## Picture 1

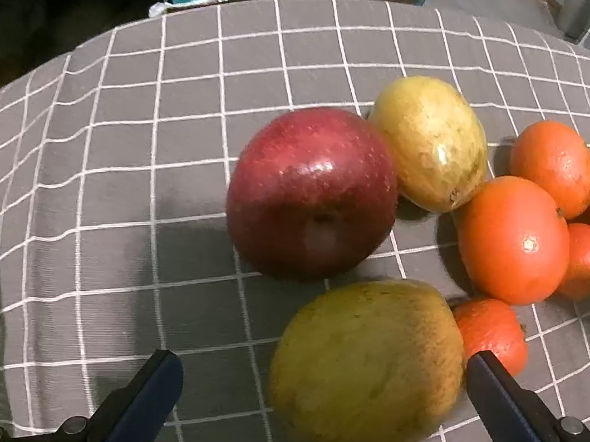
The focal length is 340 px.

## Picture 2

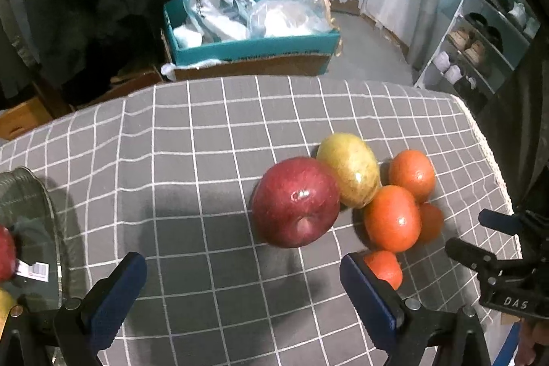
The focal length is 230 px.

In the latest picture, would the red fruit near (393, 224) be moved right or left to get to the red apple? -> Left.
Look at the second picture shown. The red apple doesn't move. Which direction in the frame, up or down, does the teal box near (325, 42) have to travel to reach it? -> Down.
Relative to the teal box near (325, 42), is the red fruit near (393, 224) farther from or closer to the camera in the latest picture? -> Closer.
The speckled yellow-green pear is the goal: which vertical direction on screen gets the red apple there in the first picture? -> Down.
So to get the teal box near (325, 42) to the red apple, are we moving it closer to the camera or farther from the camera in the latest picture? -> Closer.
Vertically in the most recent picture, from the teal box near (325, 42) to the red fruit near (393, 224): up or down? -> Down.
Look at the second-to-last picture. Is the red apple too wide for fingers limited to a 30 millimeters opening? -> Yes.
